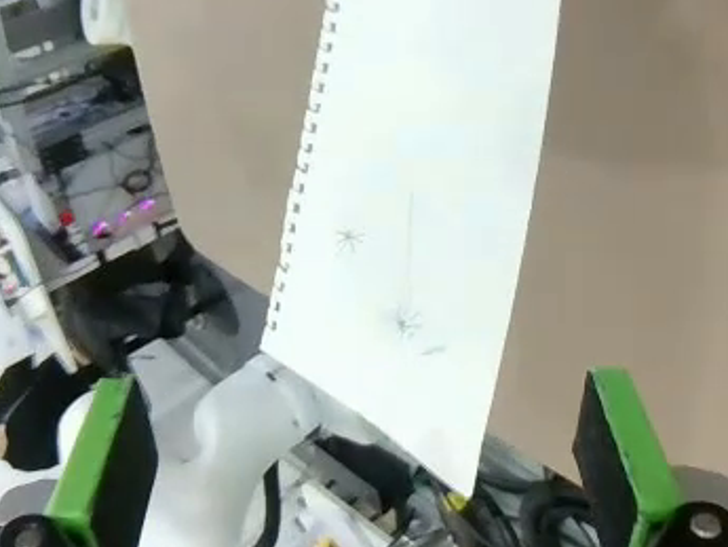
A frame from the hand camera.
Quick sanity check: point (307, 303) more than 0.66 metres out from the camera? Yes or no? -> no
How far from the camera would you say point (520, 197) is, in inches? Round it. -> 9
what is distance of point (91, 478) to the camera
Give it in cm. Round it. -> 11
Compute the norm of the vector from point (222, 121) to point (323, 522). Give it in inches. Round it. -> 31
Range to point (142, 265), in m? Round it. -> 3.34
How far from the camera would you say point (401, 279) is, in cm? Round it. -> 26
